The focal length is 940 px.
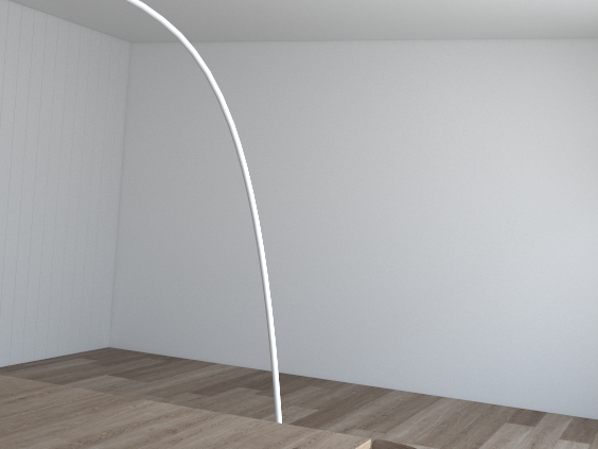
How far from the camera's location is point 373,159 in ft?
25.4

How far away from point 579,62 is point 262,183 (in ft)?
9.13

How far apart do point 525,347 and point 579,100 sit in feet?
6.32

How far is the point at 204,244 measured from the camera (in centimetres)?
835

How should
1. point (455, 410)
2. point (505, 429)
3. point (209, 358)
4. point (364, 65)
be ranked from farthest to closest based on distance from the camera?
point (209, 358) > point (364, 65) > point (455, 410) > point (505, 429)

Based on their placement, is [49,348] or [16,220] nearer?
[16,220]

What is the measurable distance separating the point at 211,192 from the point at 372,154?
1.53 meters

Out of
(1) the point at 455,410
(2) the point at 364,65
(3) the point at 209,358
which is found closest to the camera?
(1) the point at 455,410

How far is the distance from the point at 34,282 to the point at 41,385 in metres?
4.71

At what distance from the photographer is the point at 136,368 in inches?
304

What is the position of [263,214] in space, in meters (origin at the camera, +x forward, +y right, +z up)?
(8.13, -0.31, 0.08)

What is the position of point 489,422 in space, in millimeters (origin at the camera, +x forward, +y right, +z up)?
(6641, 1344, -1397)

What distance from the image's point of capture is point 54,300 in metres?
7.93

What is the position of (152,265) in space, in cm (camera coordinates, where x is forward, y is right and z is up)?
(857, -135, -38)

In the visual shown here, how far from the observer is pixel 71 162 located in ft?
26.3

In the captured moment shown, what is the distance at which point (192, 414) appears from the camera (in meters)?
2.88

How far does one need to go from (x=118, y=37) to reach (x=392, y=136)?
2.72 metres

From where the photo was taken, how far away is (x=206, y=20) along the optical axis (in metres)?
7.40

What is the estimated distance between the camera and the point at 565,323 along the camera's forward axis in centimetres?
714

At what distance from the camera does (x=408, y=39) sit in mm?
7639

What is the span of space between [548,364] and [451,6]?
2811 millimetres

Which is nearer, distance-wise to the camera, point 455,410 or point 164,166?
point 455,410

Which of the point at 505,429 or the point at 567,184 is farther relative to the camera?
the point at 567,184
